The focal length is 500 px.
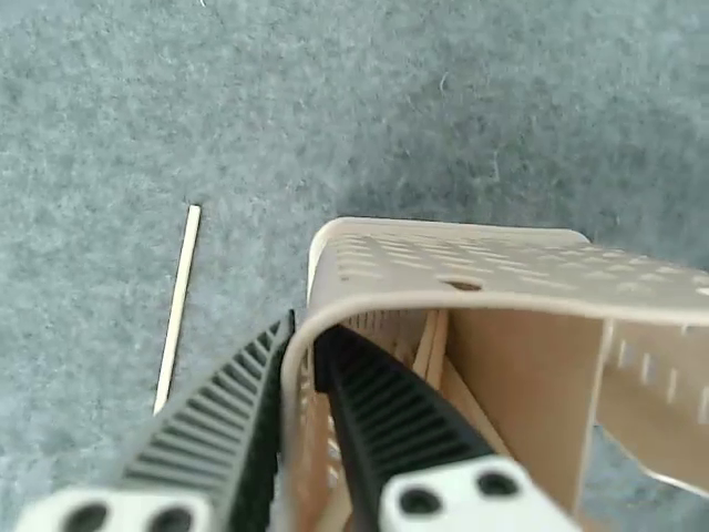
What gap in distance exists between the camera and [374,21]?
23.9 centimetres

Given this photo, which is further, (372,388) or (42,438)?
(42,438)

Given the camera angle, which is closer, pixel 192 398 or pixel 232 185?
pixel 192 398

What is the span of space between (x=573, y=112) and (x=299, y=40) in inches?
5.47

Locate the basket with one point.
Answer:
(499, 276)

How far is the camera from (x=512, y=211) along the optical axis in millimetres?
258

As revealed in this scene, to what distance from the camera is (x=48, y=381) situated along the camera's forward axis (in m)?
0.263

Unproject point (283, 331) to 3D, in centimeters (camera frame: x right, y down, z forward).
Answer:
(-1.5, 1.7, 12.8)

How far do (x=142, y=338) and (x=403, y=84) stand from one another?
18.3 centimetres

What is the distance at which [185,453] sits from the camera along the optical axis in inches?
3.41

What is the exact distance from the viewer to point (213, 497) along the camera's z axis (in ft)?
0.250

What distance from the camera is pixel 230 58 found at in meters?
0.238

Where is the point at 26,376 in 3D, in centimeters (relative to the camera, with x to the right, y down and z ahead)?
(-16.4, 5.8, 26.2)

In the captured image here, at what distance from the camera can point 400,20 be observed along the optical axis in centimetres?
24.0

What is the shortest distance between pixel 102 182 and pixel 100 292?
55 mm

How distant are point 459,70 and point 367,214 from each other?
82mm

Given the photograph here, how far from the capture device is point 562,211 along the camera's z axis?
0.260m
